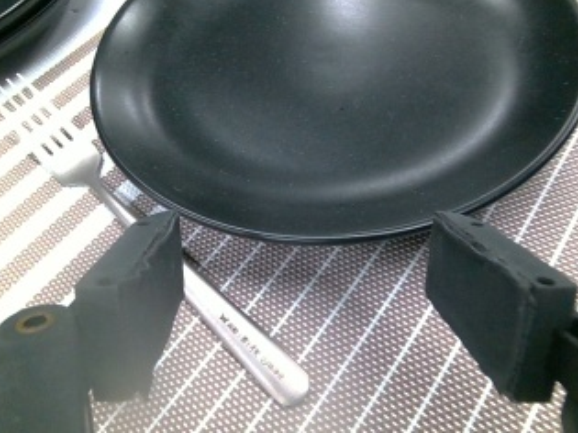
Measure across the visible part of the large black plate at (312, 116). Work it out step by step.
Actual size ≈ 18.1 cm
Edges: (96, 117), (577, 117)
Size in the image = 577 − 96 = 481 px
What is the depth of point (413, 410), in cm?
12.3
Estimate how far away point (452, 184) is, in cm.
13.8
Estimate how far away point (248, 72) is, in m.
0.194
